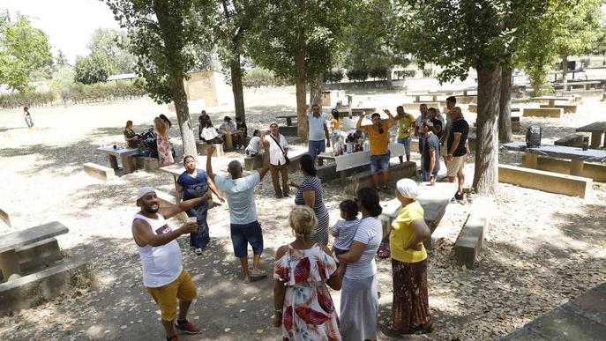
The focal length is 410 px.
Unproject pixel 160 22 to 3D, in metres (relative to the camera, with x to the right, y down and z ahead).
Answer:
(-3.48, -3.61, 9.94)

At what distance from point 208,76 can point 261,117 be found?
1096cm

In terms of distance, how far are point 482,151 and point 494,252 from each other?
2.44m

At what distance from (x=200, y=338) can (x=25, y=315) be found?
2.35m

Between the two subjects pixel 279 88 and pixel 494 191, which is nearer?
pixel 494 191

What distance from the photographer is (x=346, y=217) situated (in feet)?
11.1

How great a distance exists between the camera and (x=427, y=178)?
7.71 m

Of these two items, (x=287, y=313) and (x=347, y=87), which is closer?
(x=287, y=313)

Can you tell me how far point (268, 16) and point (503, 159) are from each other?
314 inches

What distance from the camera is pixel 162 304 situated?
3.73m

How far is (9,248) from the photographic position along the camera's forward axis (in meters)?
5.19

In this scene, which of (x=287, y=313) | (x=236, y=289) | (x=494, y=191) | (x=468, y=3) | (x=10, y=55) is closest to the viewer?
(x=287, y=313)

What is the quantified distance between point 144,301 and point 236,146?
8.78 m

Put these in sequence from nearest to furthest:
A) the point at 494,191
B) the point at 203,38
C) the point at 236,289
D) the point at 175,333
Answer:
the point at 175,333 → the point at 236,289 → the point at 494,191 → the point at 203,38

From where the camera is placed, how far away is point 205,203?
19.3 ft

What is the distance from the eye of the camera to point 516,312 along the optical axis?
4.17 m

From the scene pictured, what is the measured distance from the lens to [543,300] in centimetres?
438

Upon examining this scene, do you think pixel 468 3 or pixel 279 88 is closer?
pixel 468 3

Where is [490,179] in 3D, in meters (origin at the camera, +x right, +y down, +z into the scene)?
(3.45, 0.16, 7.49)

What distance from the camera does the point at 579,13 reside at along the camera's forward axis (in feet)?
37.4

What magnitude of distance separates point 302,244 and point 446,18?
516 cm

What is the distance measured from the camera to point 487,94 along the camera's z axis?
7129 millimetres

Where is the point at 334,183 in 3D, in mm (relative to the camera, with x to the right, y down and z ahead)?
(699, 291, 8969)
